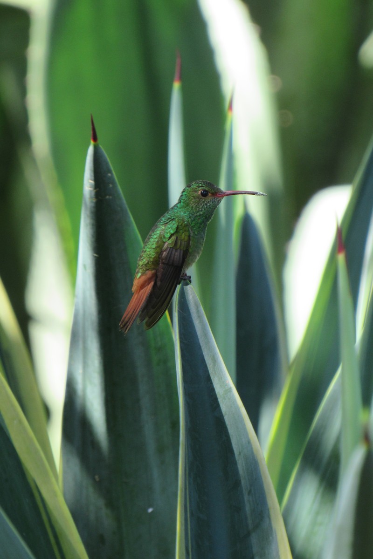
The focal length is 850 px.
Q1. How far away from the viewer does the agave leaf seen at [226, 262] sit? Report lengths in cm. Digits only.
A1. 46

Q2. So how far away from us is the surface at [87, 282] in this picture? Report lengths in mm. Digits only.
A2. 408

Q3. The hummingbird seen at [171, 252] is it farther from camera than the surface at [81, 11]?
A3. no

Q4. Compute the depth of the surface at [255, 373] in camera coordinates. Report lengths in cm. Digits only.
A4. 57

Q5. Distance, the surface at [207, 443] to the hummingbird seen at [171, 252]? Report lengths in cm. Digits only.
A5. 8

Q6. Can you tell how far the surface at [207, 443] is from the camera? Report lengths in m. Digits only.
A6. 0.34

